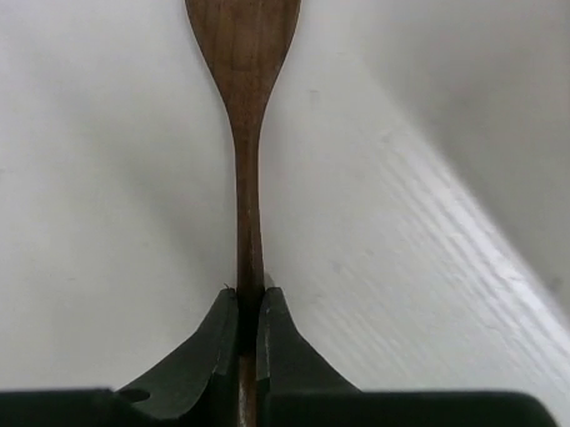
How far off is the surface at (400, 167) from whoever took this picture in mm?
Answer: 144
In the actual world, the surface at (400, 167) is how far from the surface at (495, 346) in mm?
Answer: 59
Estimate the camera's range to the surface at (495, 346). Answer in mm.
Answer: 144
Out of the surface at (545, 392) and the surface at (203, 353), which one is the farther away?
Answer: surface at (545, 392)
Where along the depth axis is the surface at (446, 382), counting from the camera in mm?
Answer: 146
